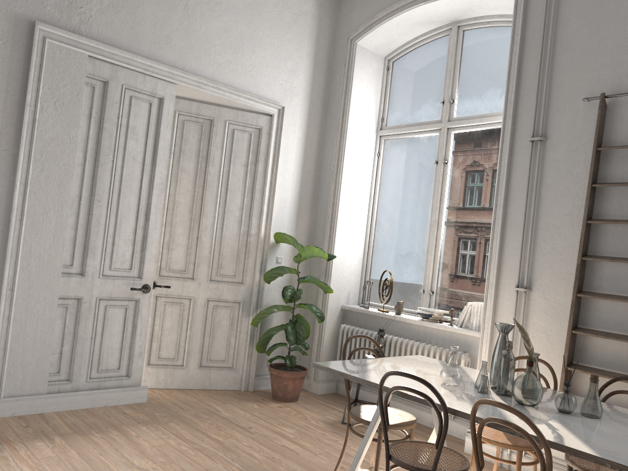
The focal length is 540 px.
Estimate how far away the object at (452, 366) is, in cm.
317.3
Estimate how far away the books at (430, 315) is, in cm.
516.2
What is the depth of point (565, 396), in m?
2.75
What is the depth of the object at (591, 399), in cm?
278.0
